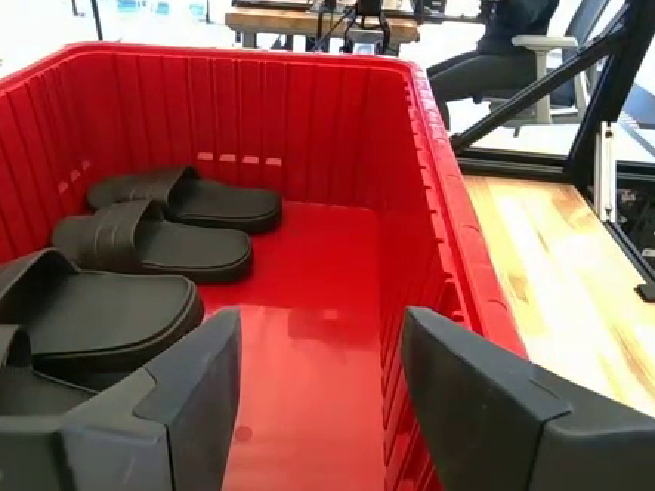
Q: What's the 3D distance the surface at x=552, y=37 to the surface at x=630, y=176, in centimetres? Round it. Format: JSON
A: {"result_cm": 166}
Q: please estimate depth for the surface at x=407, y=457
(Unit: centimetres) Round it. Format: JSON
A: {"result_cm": 30}
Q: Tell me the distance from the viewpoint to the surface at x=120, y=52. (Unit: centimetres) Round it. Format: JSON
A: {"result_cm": 57}
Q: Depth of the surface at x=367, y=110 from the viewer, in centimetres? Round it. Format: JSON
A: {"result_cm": 59}
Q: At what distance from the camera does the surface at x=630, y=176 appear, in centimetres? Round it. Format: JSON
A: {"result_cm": 82}
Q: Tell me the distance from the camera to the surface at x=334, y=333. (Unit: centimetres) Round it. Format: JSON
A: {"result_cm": 48}
